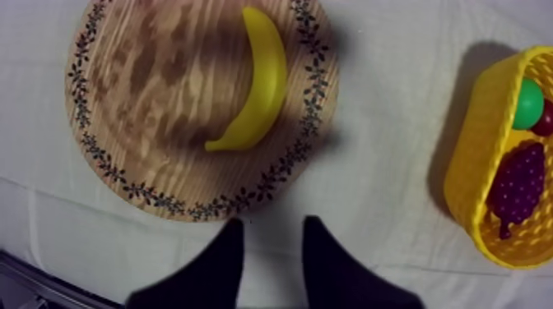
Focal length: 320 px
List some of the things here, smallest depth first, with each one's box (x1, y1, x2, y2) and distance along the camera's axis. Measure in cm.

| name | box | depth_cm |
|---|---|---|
| yellow basket | [444, 46, 553, 269] | 24.7 |
| green ball | [513, 78, 544, 130] | 26.1 |
| yellow banana | [205, 7, 287, 151] | 28.2 |
| purple grape bunch | [488, 142, 545, 239] | 29.6 |
| round wooden board | [65, 0, 338, 221] | 31.1 |

